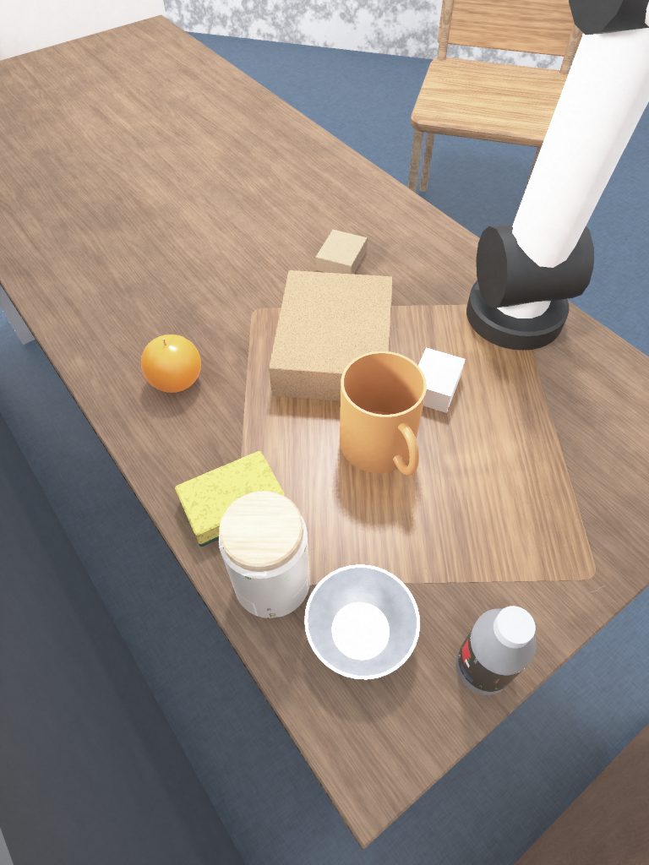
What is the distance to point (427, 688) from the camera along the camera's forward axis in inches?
22.56

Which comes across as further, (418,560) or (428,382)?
(428,382)

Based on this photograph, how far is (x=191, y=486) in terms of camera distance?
2.183ft

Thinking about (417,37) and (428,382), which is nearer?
(428,382)

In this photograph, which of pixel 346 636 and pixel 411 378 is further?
pixel 411 378

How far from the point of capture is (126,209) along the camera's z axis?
1.013 metres

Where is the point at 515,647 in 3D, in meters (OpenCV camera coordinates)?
(0.152, 0.171, 0.481)

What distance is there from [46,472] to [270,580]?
4.115 ft

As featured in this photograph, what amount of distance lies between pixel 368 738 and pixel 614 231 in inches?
83.43

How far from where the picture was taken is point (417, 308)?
0.870 meters

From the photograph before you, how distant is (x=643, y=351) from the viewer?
5.936 feet

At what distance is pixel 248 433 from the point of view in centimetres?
74.5

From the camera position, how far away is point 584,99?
22.09 inches

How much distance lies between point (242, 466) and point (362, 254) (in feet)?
1.405

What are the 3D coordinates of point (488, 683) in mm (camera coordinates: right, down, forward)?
(146, 223, 536)

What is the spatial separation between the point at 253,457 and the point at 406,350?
0.901 feet

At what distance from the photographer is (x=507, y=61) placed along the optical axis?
2.839 meters

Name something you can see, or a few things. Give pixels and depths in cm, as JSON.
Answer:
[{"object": "block", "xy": [440, 378], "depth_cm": 75.1}, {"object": "sponge", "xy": [221, 492], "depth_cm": 66.1}]
